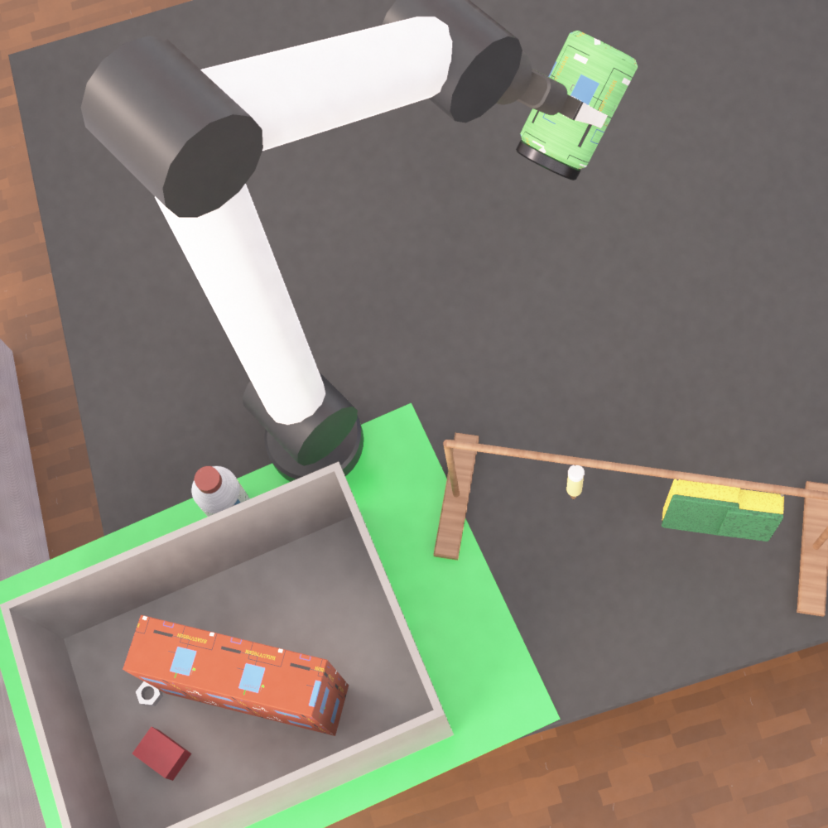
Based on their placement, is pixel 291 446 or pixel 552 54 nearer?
pixel 291 446

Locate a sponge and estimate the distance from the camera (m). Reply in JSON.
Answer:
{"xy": [698, 506], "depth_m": 1.291}

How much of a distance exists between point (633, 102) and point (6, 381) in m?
1.451

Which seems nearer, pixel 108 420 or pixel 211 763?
pixel 211 763

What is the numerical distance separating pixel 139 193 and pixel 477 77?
74.3 centimetres

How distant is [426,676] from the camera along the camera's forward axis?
1243 mm

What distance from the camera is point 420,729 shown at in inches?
49.30

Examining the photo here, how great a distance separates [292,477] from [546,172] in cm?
55.3

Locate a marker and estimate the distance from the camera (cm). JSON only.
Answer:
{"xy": [575, 481], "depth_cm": 130.8}

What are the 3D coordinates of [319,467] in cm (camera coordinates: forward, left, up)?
(148.4, 11.7, -6.6)

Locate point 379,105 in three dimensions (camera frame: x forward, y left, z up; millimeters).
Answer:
(1039, 30, 266)

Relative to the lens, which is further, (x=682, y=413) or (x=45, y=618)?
(x=682, y=413)

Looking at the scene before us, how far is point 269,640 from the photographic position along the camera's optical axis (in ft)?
4.728

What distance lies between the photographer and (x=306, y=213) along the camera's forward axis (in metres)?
1.663

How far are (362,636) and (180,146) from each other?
0.747 meters

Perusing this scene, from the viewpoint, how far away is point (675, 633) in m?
1.406

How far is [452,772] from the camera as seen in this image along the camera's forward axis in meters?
2.192

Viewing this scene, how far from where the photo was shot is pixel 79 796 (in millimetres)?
1282

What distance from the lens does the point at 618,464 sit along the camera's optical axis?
50.56 inches
